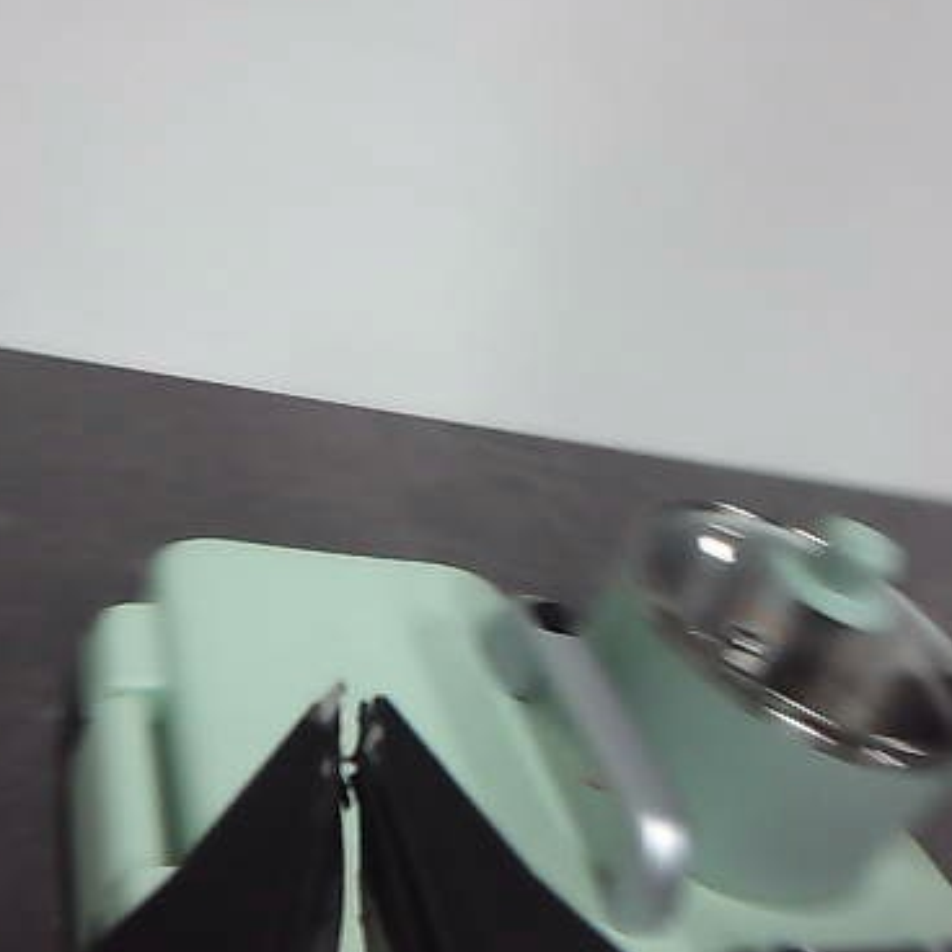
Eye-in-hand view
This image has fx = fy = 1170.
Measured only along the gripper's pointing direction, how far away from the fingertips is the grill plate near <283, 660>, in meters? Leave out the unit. 0.286
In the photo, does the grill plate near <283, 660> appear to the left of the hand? Yes.
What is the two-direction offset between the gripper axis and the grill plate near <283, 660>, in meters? left by 0.027, down by 0.158
